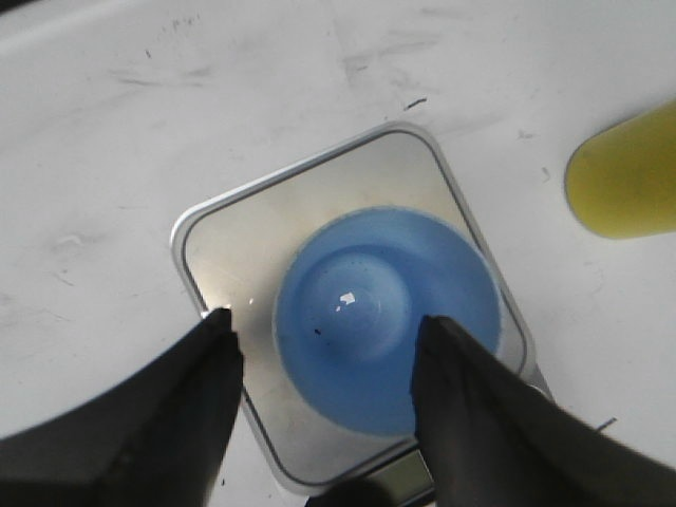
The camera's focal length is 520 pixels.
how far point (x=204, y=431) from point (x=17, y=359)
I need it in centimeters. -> 21.9 cm.
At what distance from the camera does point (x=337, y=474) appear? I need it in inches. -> 9.5 in.
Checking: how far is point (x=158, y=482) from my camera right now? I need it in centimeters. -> 7.4 cm.
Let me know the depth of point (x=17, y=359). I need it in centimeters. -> 26.1 cm.
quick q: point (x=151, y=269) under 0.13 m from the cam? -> Nope.
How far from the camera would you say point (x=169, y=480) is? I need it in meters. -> 0.077 m.
